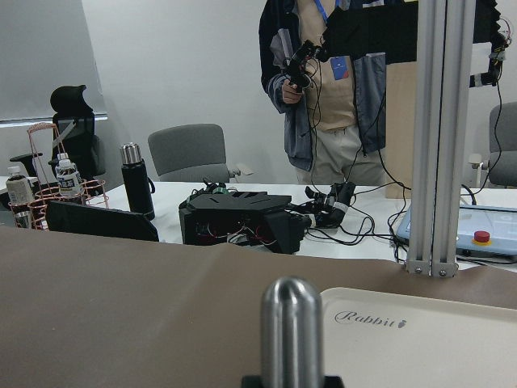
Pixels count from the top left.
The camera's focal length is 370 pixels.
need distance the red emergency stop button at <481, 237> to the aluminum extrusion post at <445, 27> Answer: 50.2cm
